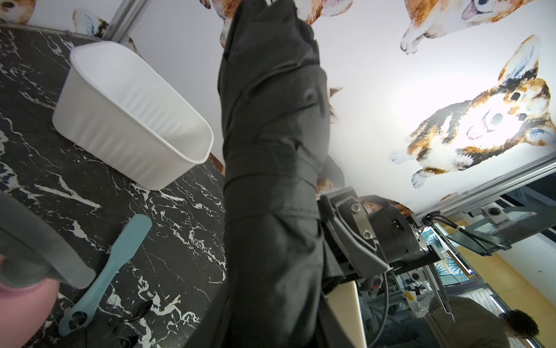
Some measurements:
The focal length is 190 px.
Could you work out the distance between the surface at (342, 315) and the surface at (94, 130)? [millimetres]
~416 millimetres
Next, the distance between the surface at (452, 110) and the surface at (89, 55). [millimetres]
~849 millimetres
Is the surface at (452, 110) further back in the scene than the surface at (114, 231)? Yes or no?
Yes
